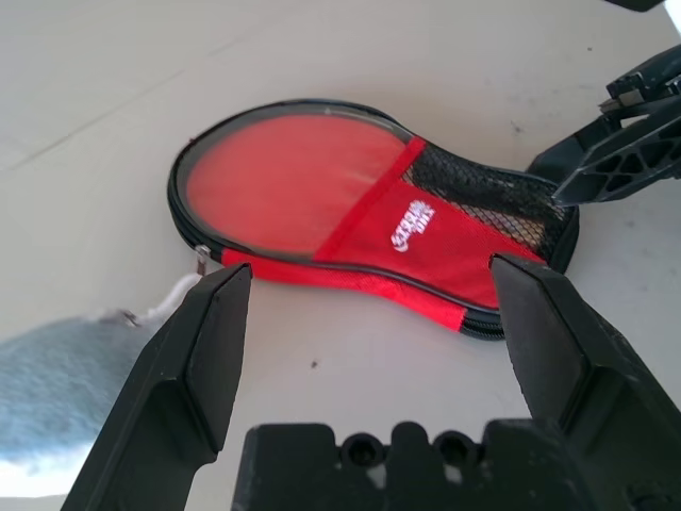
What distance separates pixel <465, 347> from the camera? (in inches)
8.8 inches
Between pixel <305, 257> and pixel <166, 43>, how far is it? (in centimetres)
41.7 centimetres
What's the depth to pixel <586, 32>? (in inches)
19.3 inches
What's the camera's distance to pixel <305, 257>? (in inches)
10.2 inches
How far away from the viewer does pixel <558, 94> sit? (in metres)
0.399 metres
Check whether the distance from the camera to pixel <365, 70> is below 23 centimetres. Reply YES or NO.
NO
